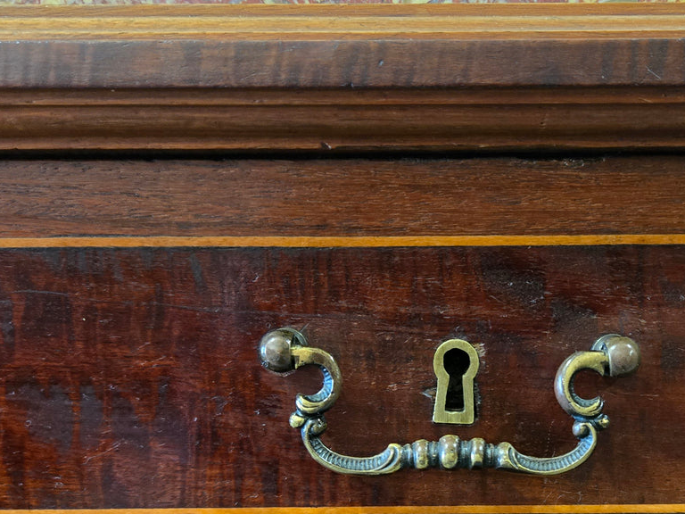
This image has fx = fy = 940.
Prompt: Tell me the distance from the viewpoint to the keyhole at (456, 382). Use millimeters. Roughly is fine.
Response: 272

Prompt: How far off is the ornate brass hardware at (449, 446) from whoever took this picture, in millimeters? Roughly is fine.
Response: 258

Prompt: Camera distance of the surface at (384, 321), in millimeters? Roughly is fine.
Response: 265

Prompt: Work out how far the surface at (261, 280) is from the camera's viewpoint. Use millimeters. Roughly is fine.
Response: 263

